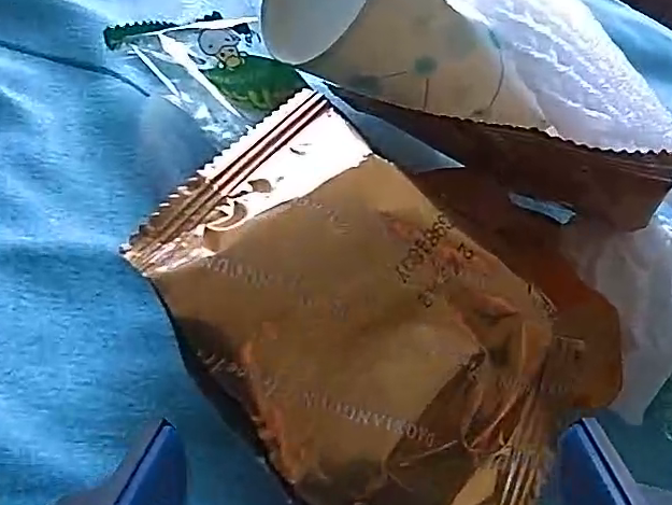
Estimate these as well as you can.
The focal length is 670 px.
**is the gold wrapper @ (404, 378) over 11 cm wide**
Nope.

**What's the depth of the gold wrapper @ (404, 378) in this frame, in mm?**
127 mm.

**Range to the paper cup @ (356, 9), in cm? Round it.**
17 cm.

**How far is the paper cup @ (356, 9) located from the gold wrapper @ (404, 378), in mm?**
98 mm.

